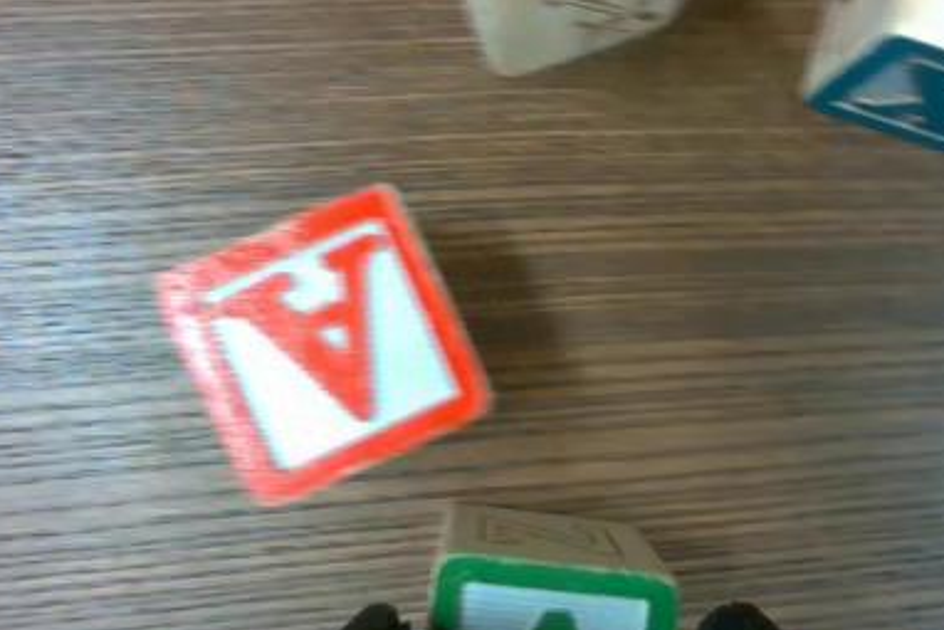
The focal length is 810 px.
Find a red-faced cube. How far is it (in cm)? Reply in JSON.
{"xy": [310, 315], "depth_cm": 9.3}
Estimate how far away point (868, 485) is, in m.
0.13
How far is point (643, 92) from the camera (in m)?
0.13
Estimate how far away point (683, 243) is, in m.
0.13
